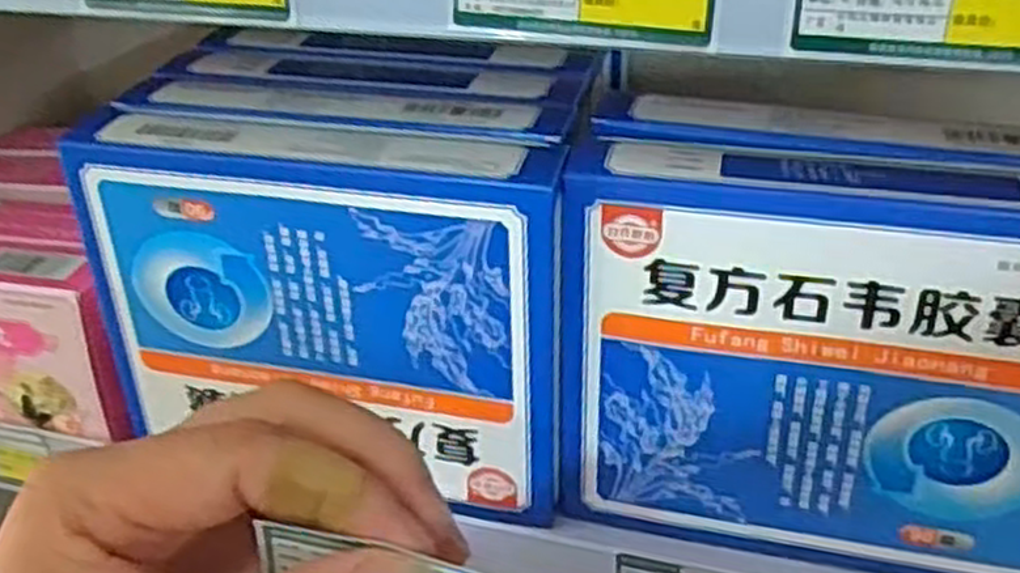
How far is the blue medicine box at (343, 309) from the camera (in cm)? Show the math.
Edges: (58, 152), (561, 155)
True span: about 18.2 cm
Apparent span = sqrt((561 - 58)^2 + (155 - 152)^2) = 503 px
Focal length: about 980 px
Depth = focal length * true span / apparent span = 980 * 18.2 / 503 = 35.5 cm
